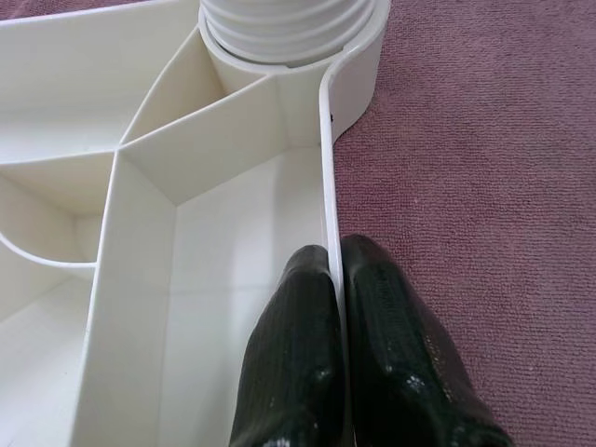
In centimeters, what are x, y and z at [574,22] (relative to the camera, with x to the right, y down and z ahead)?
(10.9, -7.9, 15.3)

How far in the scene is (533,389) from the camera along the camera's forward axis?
0.107m

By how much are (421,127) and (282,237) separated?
0.220 ft

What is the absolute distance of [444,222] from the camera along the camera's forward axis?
0.129 m

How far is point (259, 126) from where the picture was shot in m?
0.145

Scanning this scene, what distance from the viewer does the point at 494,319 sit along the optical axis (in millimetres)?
115

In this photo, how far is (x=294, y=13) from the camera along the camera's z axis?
108 millimetres

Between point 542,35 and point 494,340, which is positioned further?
point 542,35

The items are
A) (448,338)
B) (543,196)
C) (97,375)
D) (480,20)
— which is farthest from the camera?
(480,20)

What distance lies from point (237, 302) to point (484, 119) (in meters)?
0.113

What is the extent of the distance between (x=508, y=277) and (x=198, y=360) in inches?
4.16

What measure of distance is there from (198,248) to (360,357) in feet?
0.333

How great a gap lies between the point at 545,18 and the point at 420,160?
3.32 inches

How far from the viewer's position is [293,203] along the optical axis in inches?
5.87

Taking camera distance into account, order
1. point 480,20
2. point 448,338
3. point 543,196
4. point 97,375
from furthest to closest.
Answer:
point 480,20 → point 543,196 → point 97,375 → point 448,338

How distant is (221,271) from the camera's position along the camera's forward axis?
14.4cm

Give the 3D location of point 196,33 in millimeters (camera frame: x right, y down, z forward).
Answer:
(-41, -72, 146)

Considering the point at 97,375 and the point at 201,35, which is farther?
the point at 201,35

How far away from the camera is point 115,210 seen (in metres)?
0.127

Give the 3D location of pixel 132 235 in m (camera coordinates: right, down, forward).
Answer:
(-0.059, 0.005, 0.133)

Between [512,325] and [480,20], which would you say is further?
[480,20]

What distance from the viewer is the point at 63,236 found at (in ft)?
0.514

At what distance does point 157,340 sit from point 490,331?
109 mm
